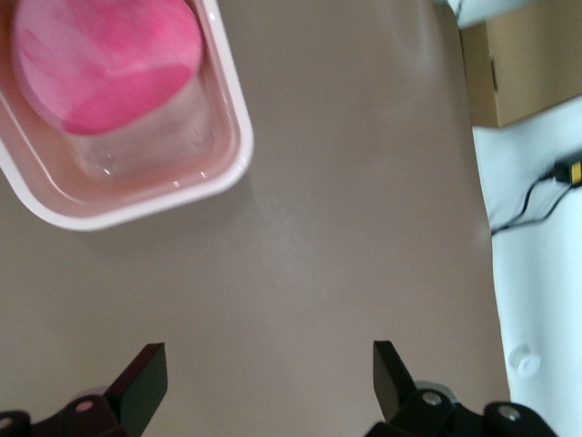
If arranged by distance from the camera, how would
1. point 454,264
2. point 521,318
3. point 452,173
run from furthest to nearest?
point 521,318
point 454,264
point 452,173

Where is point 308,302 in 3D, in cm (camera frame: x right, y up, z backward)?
(2.7, -14.3, -60.9)

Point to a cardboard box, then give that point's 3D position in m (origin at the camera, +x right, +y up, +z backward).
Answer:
[536,64], at (0.377, 0.241, -0.539)

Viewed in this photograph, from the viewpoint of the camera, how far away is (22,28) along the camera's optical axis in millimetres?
320

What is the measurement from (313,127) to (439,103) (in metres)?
0.22

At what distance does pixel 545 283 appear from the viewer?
0.74 metres

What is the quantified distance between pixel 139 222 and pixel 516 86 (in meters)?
0.60

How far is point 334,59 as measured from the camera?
0.52 meters

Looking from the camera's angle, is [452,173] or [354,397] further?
[354,397]

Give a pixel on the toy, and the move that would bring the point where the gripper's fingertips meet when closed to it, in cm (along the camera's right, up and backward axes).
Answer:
(110, 55), offset (-16.4, 21.7, -16.9)

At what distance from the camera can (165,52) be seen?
1.144 feet

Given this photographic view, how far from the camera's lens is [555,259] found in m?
0.73

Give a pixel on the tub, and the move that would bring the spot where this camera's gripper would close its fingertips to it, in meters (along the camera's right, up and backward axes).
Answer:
(232,159), offset (-0.056, 0.126, -0.222)

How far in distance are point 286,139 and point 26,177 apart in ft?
1.06

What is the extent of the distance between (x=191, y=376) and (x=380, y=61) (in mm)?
592

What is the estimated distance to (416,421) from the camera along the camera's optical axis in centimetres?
9.3

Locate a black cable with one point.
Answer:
(526,201)

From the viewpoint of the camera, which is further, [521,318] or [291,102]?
[521,318]

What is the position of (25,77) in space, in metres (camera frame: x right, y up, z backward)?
(-0.255, 0.135, -0.332)

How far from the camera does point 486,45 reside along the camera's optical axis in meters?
0.52

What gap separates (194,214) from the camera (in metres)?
0.52
